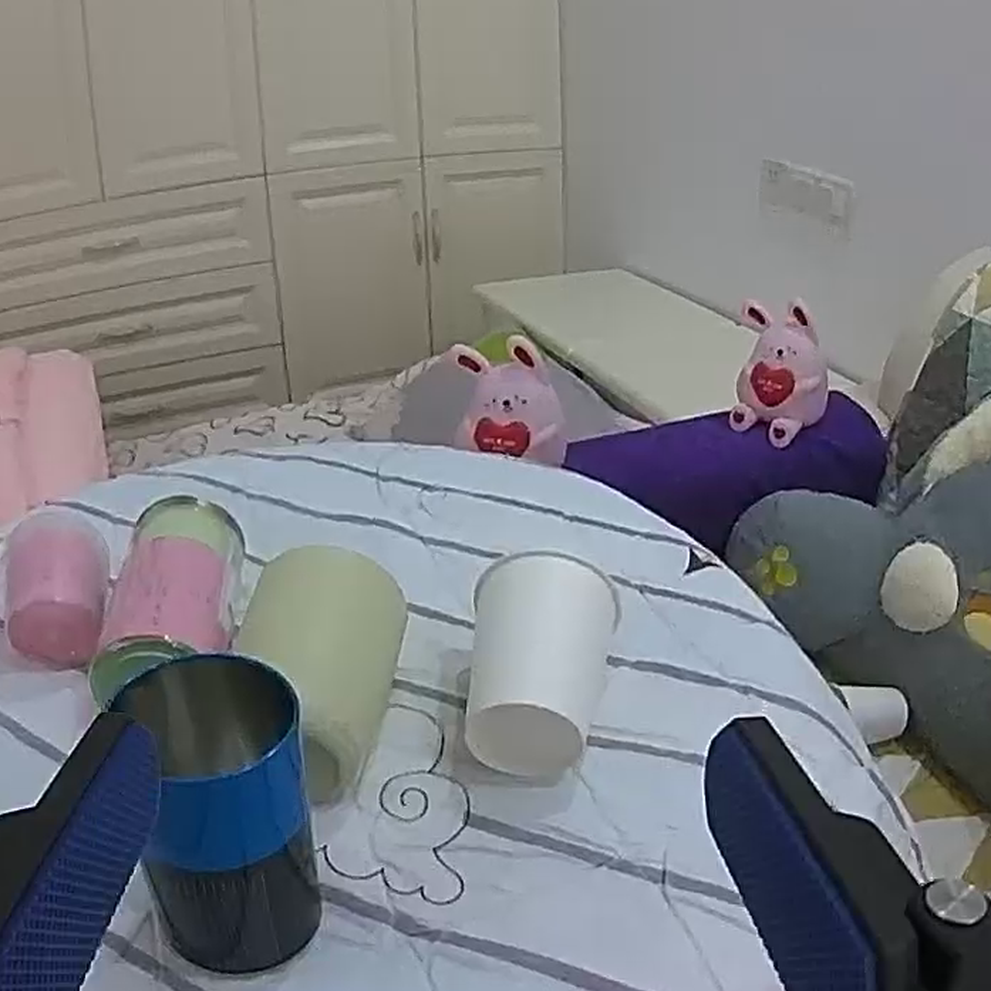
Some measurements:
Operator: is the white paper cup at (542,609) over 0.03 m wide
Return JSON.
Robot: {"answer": true}
